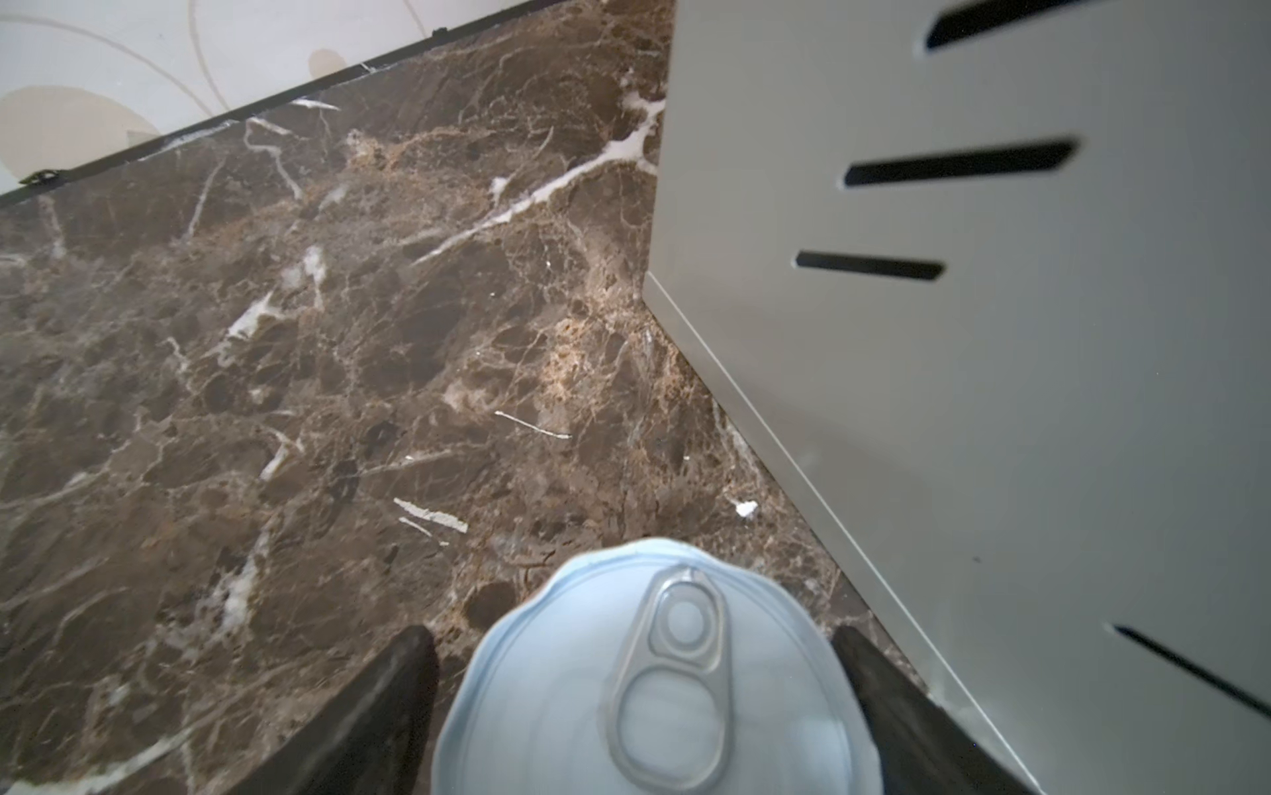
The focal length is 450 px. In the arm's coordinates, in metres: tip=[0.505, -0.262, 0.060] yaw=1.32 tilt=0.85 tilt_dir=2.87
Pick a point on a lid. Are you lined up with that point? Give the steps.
Lid: pixel (659, 677)
Going straight down, the gripper lands at: (626, 654)
Error right in the picture: about 0.006 m
Error up in the picture: about -0.002 m
Picture right, in the arm's axes = (cos(yaw), sin(yaw)) = (cos(1.32), sin(1.32)) = (0.248, 0.969)
Picture up, in the arm's axes = (-sin(yaw), cos(yaw)) = (-0.969, 0.248)
Move = error right * picture right + error up * picture up = 0.006 * (0.248, 0.969) + (-0.002) * (-0.969, 0.248) = (0.003, 0.005) m
New position = tip + move = (0.505, -0.262) + (0.003, 0.005) = (0.508, -0.257) m
Distance to move = sqrt(0.003^2 + 0.005^2) = 0.006 m
Lined up (within 0.02 m)? 0.006 < 0.02, so yes
